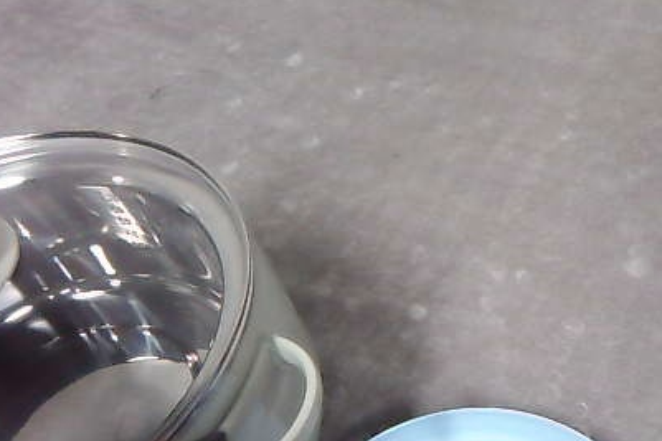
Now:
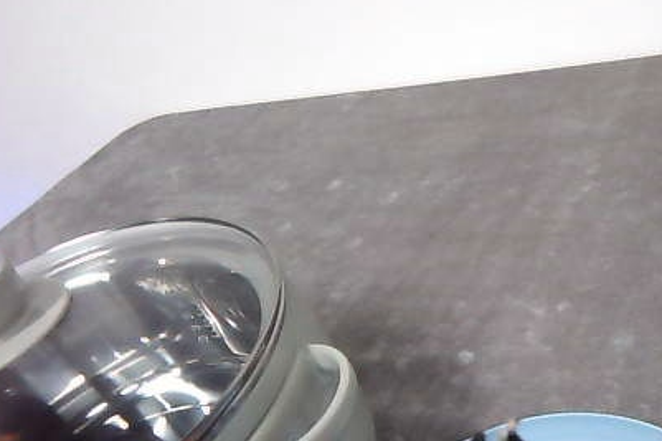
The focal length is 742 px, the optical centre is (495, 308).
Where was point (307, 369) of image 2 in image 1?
[272, 359]
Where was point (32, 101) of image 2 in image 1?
out of view
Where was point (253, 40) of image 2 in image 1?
out of view
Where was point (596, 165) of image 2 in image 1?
[577, 111]
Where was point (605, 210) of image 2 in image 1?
[578, 170]
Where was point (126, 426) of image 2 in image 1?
[57, 336]
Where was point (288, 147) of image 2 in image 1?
out of view
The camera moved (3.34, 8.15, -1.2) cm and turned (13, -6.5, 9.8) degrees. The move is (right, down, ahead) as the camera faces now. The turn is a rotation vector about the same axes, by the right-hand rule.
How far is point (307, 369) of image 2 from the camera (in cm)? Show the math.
In image 1: (272, 359)
Lens distortion: small
With the camera's turn undone = (272, 359) rotated by (-13, 6.5, -9.8) degrees = (379, 561)
Parallax in y = 561 - 369 = 192 px
Pixels from centre = 561 - 308 = 253 px
Depth = (focal length * move down - pixels from centre * move ahead) / parallax = (742 * 8.15 - 253 * (-1.2)) / 192 = (6047.3 - (-303.6)) / 192 = 6350.9 / 192 = 33.1 cm
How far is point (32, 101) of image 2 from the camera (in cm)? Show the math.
In image 1: out of view, so can't triangulate
Depth ≈ 104.8 cm
